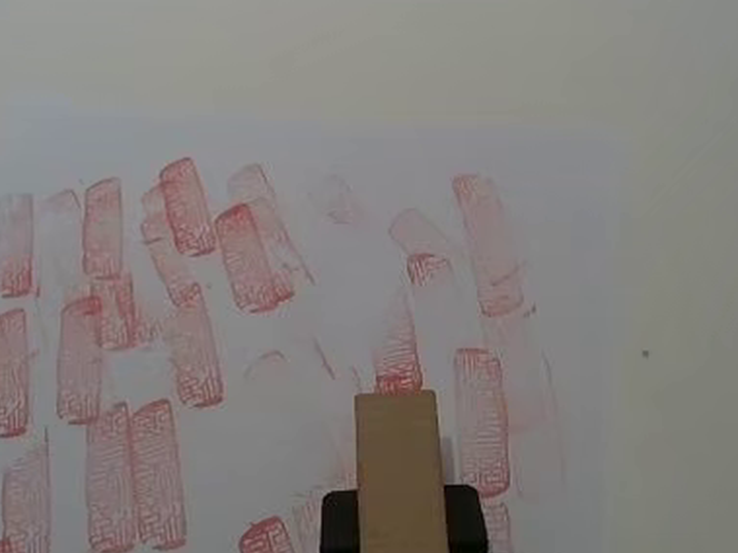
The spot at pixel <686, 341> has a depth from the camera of 8in.
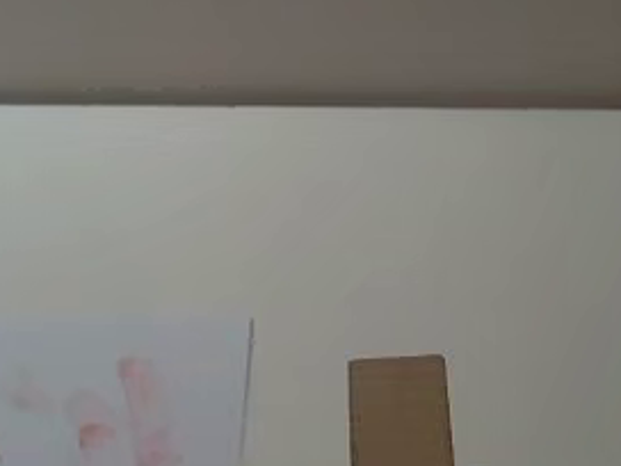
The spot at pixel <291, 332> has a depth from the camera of 14in.
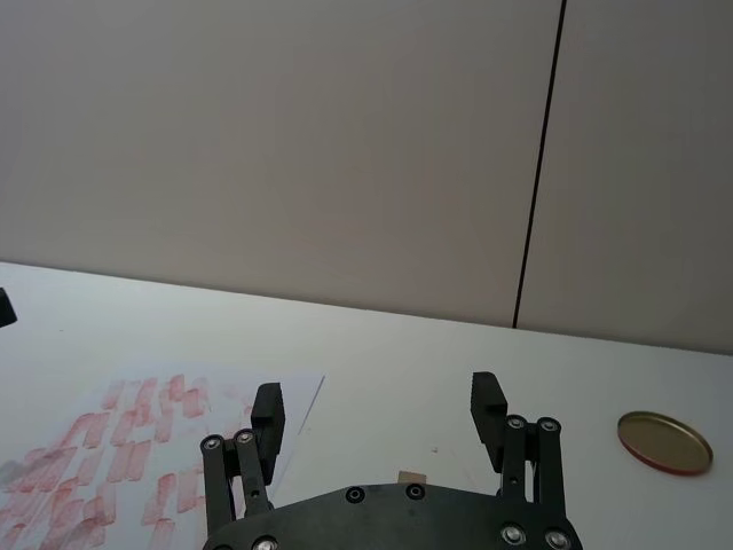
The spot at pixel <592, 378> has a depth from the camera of 18in.
